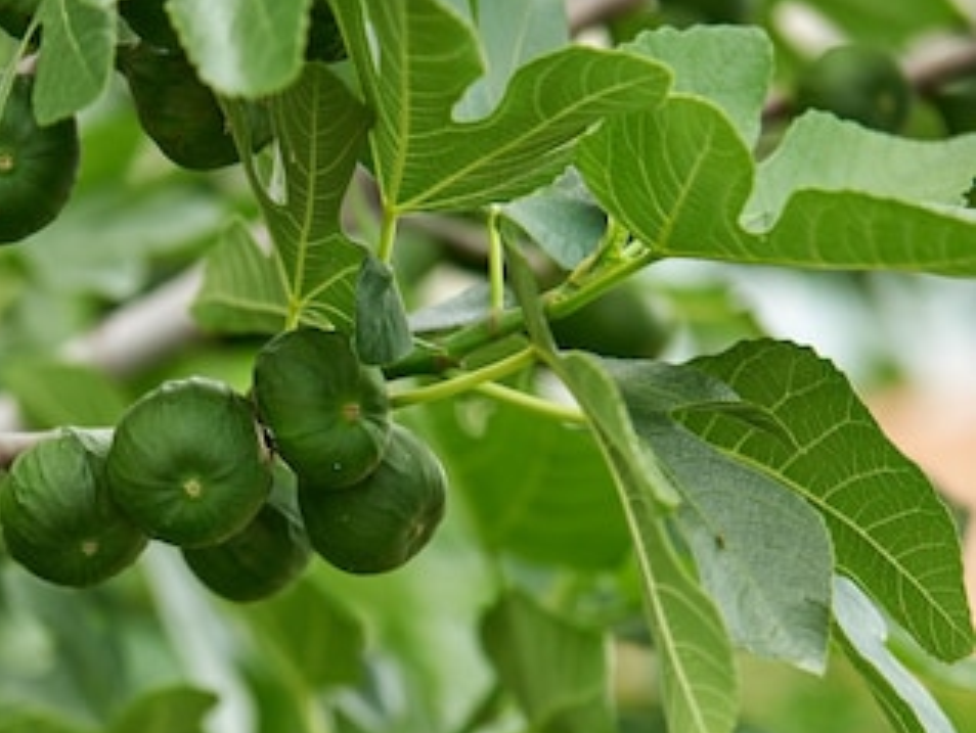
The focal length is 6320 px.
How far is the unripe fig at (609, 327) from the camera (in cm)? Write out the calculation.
Edges: (551, 330), (668, 331)
Real span ≈ 2.8 cm
Span in the image = √((668 − 551)² + (331 − 330)²) = 117 px
Depth = focal length × real span / span in the image = 6320 × 2.8 / 117 = 151.2 cm
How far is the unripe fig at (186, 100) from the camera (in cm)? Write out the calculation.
Edges: (148, 44), (197, 173)
Real span ≈ 2.7 cm
Span in the image = √((197 − 148)² + (173 − 44)²) = 138 px
Depth = focal length × real span / span in the image = 6320 × 2.7 / 138 = 123.7 cm
